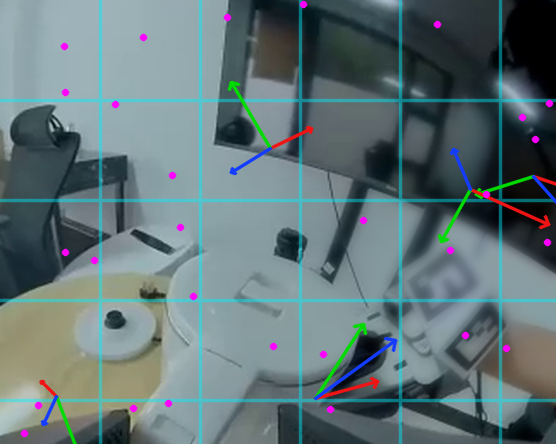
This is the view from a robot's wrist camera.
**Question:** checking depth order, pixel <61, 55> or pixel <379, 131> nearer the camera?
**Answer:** pixel <379, 131>

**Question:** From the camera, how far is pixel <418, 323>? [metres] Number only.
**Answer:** 0.22

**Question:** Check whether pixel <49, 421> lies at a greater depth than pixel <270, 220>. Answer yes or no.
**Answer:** No.

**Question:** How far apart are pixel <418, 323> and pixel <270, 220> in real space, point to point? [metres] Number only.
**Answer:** 0.98

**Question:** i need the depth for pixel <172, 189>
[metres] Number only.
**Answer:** 1.26

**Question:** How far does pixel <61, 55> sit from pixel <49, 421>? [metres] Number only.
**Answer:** 1.99

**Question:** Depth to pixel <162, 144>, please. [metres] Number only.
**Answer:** 1.21

